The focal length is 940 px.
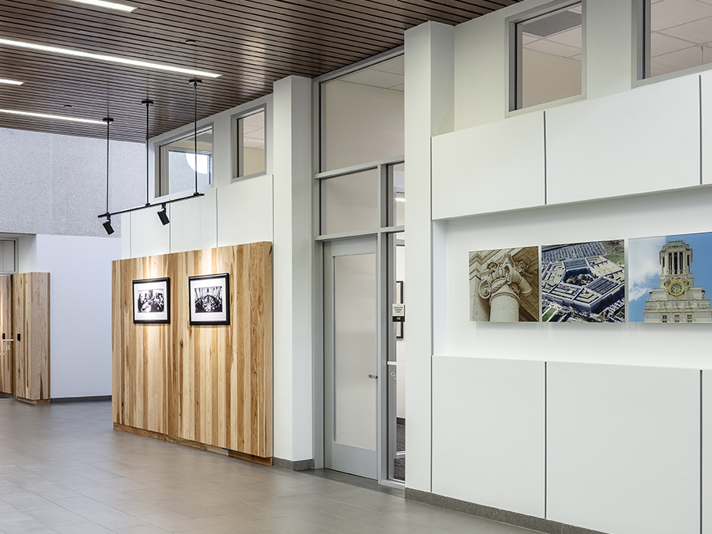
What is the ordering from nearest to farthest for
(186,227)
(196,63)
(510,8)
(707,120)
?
(707,120)
(510,8)
(196,63)
(186,227)

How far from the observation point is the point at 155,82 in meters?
9.27

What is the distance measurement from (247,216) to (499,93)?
3541 mm

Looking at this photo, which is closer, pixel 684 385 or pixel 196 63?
pixel 684 385

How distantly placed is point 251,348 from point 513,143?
3.81m

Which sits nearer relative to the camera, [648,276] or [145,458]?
[648,276]

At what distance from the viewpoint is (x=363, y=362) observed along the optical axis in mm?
8605

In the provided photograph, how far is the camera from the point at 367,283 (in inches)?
340

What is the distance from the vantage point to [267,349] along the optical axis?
929 centimetres

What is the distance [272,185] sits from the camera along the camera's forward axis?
9478mm

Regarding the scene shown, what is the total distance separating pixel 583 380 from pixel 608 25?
2363mm

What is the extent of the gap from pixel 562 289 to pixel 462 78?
2022 mm

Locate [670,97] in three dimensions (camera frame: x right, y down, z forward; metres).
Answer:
(1.91, -1.03, 5.85)

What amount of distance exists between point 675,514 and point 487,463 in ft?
5.04

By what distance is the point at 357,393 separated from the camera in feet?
28.5

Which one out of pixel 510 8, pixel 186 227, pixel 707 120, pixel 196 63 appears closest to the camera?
pixel 707 120

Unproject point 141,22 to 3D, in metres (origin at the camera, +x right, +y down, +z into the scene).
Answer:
(-1.70, -1.94, 7.31)

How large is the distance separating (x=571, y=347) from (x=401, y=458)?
286 cm

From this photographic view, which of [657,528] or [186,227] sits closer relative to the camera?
[657,528]

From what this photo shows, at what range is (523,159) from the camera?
22.2 feet

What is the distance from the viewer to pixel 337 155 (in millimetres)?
9098

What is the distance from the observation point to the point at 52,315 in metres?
15.3

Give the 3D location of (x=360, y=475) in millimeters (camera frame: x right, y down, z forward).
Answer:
(35, 1899, 8650)
